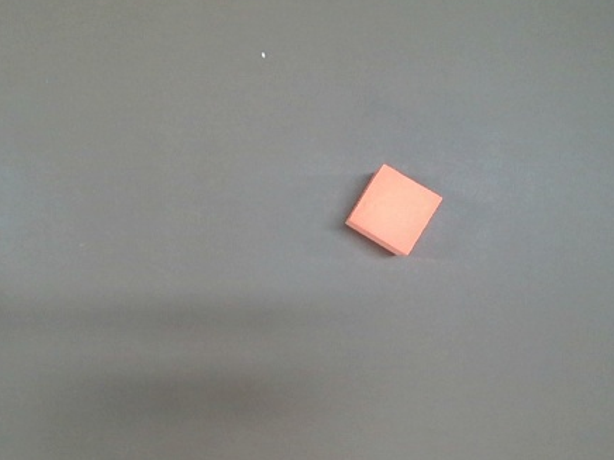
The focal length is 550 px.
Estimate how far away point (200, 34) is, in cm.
53.7
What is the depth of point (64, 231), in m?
0.562
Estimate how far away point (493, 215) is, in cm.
53.8
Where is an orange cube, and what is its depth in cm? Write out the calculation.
Pixel: (392, 213)
Endpoints: (375, 241), (412, 181)
Apparent span = √((412 - 375)² + (241 - 181)²) = 70 px
Actual span ≈ 6.2 cm
Depth = focal length · actual span / apparent span = 550 · 6.2 / 70 = 48.7 cm
